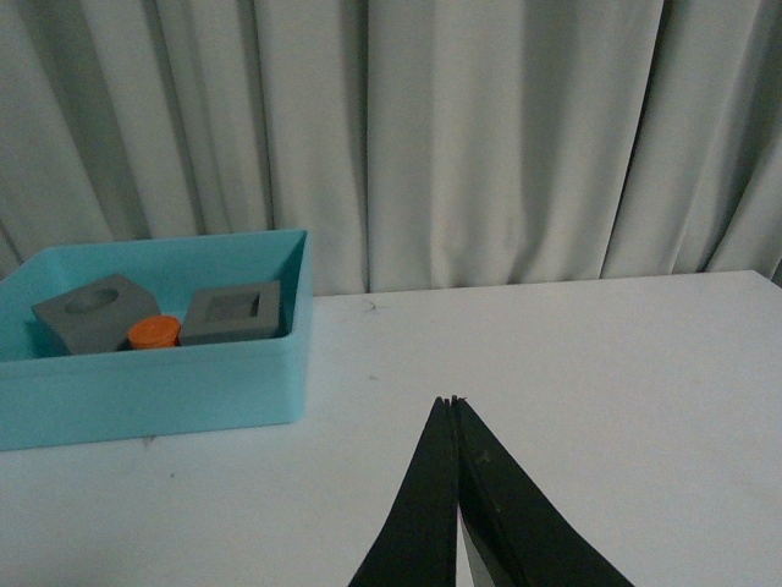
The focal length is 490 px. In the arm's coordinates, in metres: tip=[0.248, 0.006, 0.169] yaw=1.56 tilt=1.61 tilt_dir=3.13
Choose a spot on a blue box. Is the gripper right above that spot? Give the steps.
Blue box: pixel (137, 400)
Spot straight below the gripper: below the image
Gap right in the image: about -0.237 m
Gap up in the image: about 0.250 m
Image right, in the arm's axes = (cos(yaw), sin(yaw)) = (cos(1.56), sin(1.56)) = (0.011, 1.000)
Image up, in the arm's axes = (-sin(yaw), cos(yaw)) = (-1.000, 0.011)
Move = gap right * image right + gap up * image up = -0.237 * (0.011, 1.000) + 0.250 * (-1.000, 0.011) = (-0.253, -0.234) m
Target = tip + move = (0.248, 0.006) + (-0.253, -0.234) = (-0.005, -0.228) m
Distance to move = sqrt((-0.253)^2 + (-0.234)^2) = 0.345 m
Lined up (within 0.02 m)? 0.345 >= 0.02, so no
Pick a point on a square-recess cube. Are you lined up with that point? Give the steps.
Square-recess cube: pixel (235, 312)
Spot straight below the gripper: below the image
Gap right in the image: about -0.171 m
Gap up in the image: about 0.339 m
Image right, in the arm's axes = (cos(yaw), sin(yaw)) = (cos(1.56), sin(1.56)) = (0.011, 1.000)
Image up, in the arm's axes = (-sin(yaw), cos(yaw)) = (-1.000, 0.011)
Move = gap right * image right + gap up * image up = -0.171 * (0.011, 1.000) + 0.339 * (-1.000, 0.011) = (-0.341, -0.167) m
Target = tip + move = (0.248, 0.006) + (-0.341, -0.167) = (-0.093, -0.161) m
Distance to move = sqrt((-0.341)^2 + (-0.167)^2) = 0.380 m
Lined up (within 0.02 m)? 0.380 >= 0.02, so no
